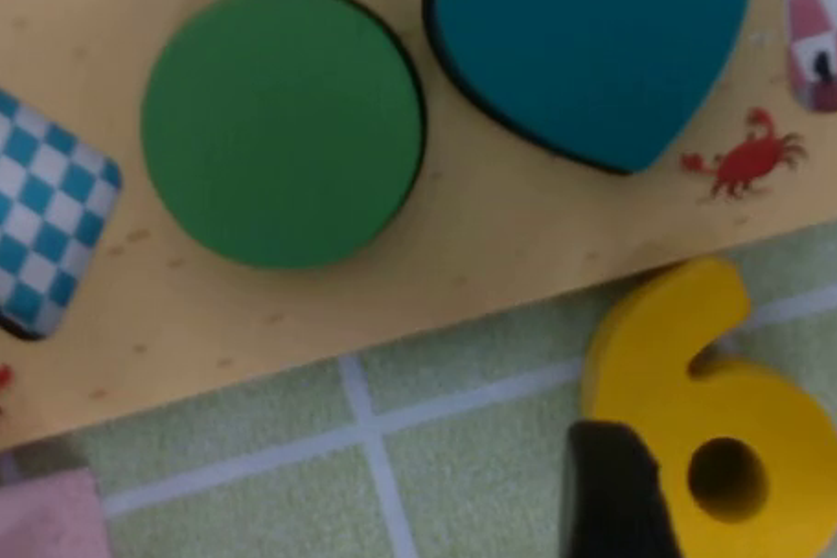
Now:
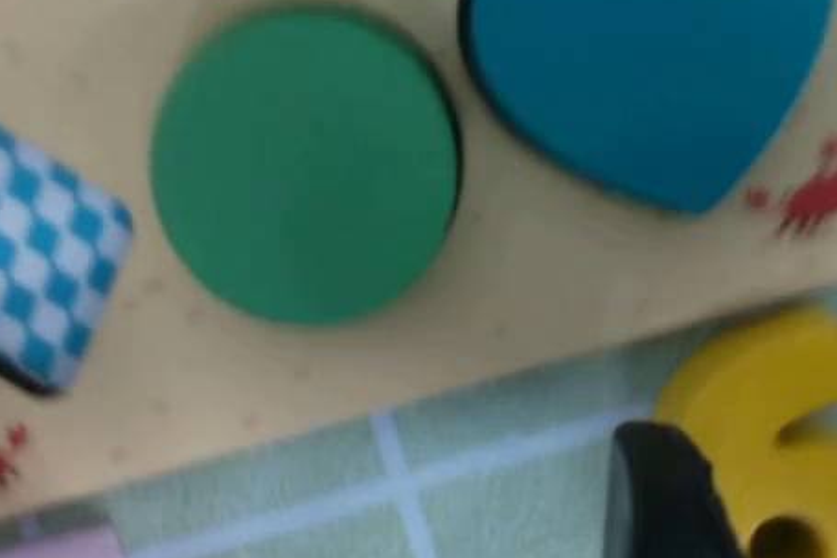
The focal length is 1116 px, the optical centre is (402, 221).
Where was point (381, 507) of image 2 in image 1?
[344, 454]
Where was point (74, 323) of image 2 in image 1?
[60, 273]
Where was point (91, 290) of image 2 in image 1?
[78, 242]
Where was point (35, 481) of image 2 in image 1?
[17, 419]
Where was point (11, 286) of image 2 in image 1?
[3, 240]
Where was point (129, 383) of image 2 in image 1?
[113, 330]
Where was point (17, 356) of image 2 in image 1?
[4, 304]
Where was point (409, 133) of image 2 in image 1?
[378, 97]
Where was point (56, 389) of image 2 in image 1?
[40, 334]
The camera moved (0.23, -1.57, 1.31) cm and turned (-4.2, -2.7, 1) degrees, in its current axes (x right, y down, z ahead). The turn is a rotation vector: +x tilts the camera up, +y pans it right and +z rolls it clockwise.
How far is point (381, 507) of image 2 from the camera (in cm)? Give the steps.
Same point in image 1: (344, 454)
Lens distortion: small
Without the rotation = (344, 454) rotated by (4.2, 2.7, -1) degrees = (400, 370)
Disparity in y = 370 - 507 = -137 px
Pixels from centre = 370 - 221 = 149 px
Depth = (focal length · move down - pixels from centre · move ahead) / disparity = (1116 · (-1.57) - 149 · 1.31) / (-137) = (-1752.12 - 195.19) / (-137) = -1947.31 / (-137) = 14.2 cm
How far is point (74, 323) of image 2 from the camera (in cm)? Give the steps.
Same point in image 1: (60, 273)
Lens distortion: small
Without the rotation = (60, 273) rotated by (4.2, 2.7, -1) degrees = (117, 196)
Disparity in y = 196 - 323 = -127 px
Pixels from centre = 196 - 221 = -25 px
Depth = (focal length · move down - pixels from centre · move ahead) / disparity = (1116 · (-1.57) - (-25) · 1.31) / (-127) = (-1752.12 - (-32.75)) / (-127) = -1719.37 / (-127) = 13.5 cm
